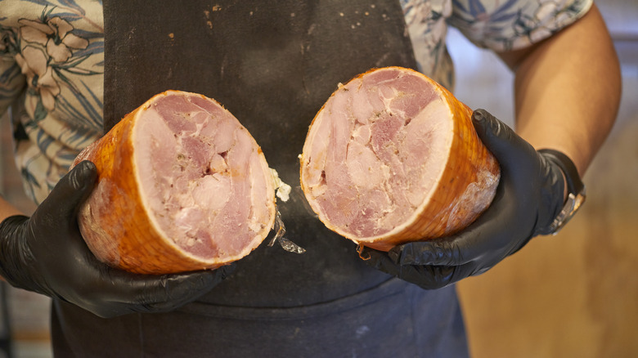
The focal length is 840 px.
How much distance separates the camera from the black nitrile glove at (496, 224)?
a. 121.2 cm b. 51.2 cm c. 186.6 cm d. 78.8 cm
d
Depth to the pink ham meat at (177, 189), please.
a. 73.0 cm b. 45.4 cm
a
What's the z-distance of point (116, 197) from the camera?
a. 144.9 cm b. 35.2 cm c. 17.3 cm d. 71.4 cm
d
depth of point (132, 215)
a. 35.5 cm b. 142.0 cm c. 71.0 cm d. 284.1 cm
c
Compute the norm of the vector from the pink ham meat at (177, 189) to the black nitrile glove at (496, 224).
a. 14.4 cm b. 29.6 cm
b
